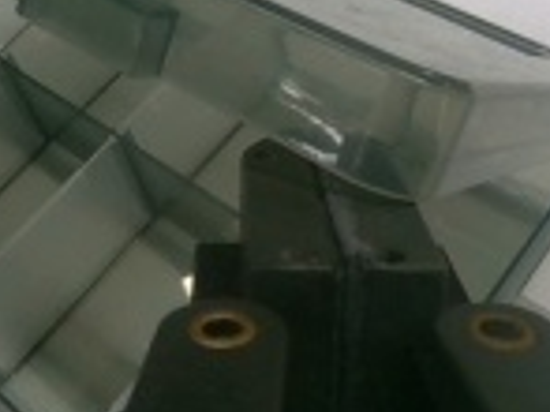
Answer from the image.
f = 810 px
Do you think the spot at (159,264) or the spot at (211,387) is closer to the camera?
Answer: The spot at (211,387)
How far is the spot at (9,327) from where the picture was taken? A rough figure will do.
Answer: Approximately 20 centimetres
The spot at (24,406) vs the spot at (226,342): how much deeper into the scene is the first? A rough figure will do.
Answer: Approximately 14 centimetres
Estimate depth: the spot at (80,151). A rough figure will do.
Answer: Approximately 25 centimetres
